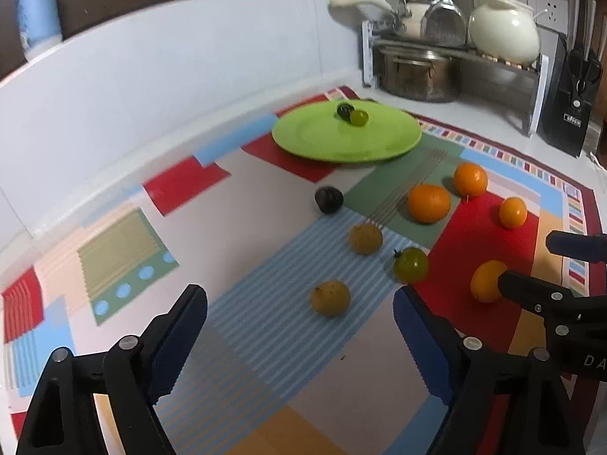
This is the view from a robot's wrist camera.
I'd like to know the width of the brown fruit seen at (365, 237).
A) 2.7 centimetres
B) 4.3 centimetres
A)
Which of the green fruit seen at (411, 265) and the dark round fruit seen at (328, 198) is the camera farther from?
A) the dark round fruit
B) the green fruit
A)
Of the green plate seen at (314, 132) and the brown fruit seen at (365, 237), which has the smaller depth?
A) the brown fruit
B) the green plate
A)
